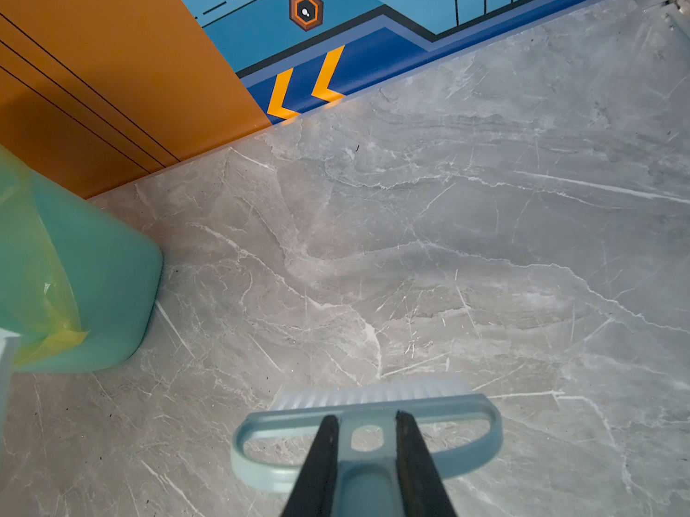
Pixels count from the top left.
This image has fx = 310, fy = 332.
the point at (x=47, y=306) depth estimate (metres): 0.34
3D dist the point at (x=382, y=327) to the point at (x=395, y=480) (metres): 0.26
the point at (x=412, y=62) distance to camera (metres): 0.47
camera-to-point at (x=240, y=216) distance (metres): 0.47
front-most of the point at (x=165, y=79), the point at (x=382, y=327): point at (x=382, y=327)
